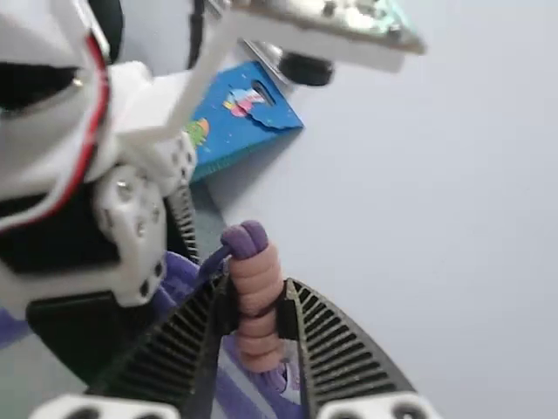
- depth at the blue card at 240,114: 0.646 m
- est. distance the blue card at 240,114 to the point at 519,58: 0.397 m
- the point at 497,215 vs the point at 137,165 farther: the point at 497,215
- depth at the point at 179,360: 0.089 m
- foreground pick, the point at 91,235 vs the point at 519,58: the point at 91,235
